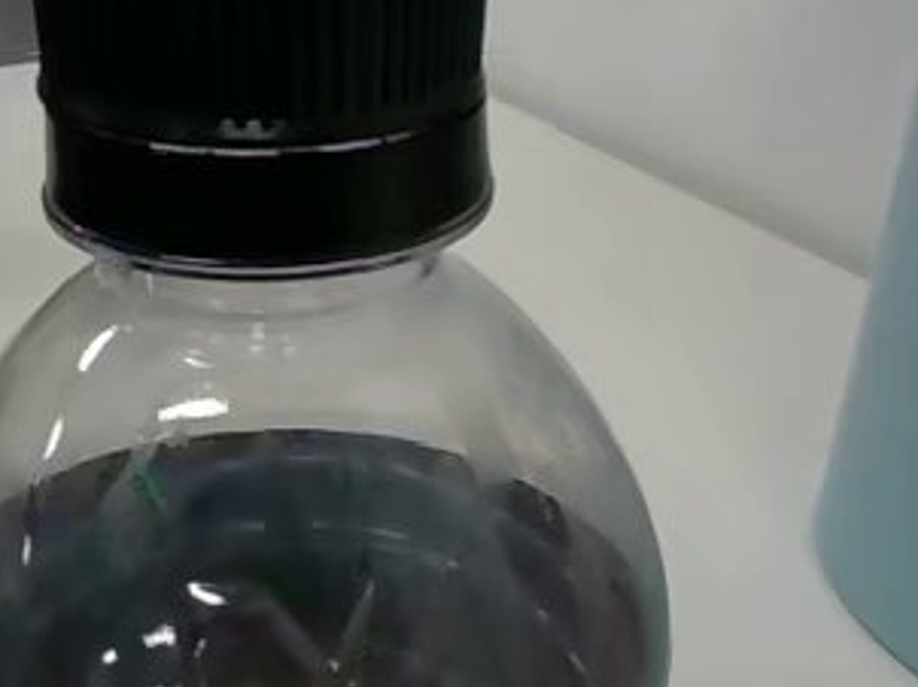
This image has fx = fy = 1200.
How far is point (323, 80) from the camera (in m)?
0.074
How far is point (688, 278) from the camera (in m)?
0.461
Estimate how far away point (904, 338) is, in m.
0.266
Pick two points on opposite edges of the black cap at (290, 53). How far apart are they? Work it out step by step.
Real size ~ 3.0 cm
Edge pixels: (42, 59), (477, 50)
Size in pixels = sqrt((477 - 42)**2 + (59 - 50)**2) = 435 px
